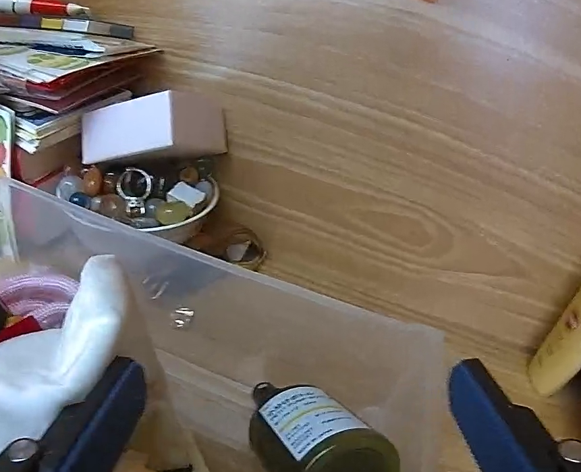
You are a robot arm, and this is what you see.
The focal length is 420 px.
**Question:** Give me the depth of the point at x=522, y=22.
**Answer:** Approximately 19.8 centimetres

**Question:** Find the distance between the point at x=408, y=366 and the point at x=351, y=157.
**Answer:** Approximately 14.8 centimetres

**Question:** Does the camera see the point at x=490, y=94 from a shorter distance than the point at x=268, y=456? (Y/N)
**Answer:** N

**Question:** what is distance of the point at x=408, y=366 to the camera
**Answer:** Approximately 17.4 centimetres

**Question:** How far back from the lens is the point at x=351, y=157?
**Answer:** Approximately 27.3 centimetres

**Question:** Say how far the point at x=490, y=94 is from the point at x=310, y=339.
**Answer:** Approximately 18.1 centimetres

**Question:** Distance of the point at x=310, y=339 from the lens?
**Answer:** Approximately 18.6 centimetres

